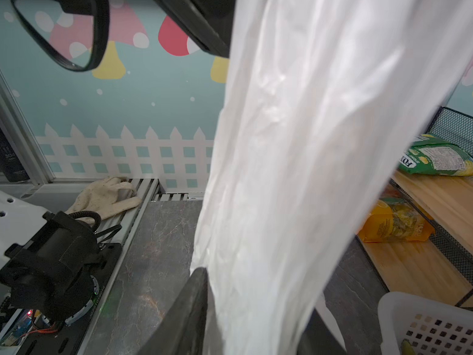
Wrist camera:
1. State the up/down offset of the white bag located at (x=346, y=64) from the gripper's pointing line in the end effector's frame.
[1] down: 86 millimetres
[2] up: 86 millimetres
2
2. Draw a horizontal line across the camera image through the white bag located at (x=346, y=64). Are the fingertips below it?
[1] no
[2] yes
2
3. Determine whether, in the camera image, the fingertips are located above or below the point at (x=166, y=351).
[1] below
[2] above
2
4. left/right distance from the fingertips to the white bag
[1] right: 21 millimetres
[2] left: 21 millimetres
1
